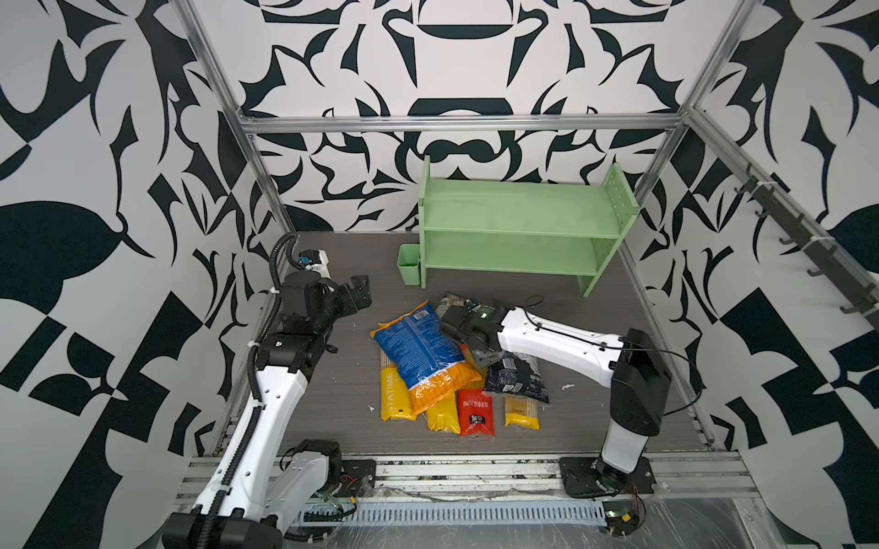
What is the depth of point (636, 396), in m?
0.45
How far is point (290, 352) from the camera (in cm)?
51.1
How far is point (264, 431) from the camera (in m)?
0.44
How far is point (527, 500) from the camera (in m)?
0.73
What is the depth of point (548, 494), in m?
0.73
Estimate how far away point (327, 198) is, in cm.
116.2
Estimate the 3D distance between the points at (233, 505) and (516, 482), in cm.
57.0
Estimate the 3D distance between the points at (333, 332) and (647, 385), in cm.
52.6
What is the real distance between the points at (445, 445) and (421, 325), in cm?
28.6
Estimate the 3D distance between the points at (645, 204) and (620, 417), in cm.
87.9
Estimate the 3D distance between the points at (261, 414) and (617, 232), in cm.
82.9
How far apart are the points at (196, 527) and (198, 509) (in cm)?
5.0
